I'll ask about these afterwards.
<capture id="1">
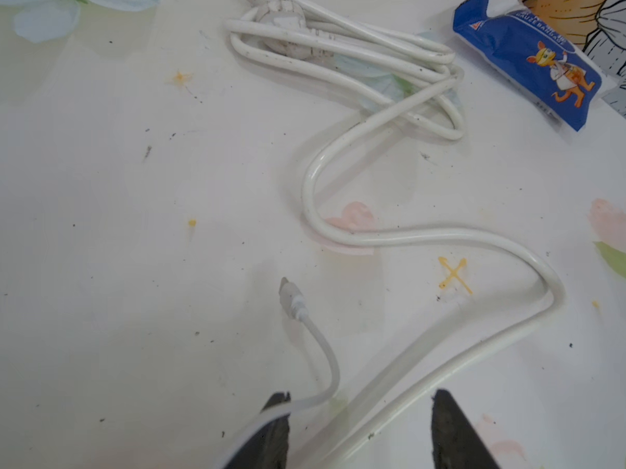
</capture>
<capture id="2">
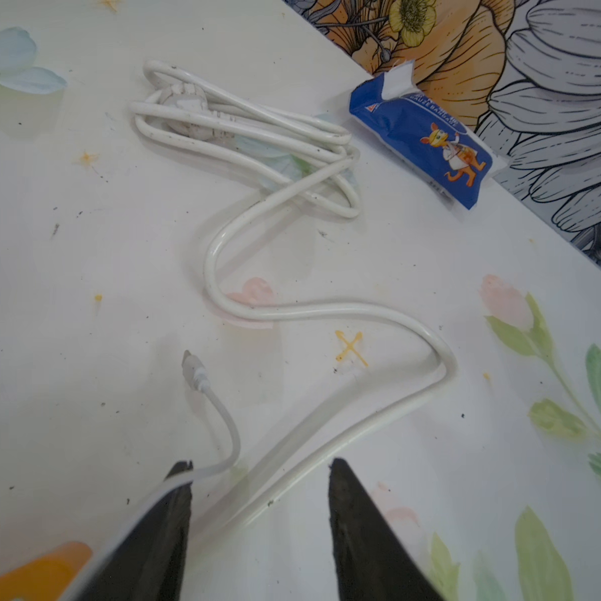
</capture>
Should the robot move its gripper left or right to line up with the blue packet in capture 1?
Right
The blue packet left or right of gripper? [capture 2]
Right
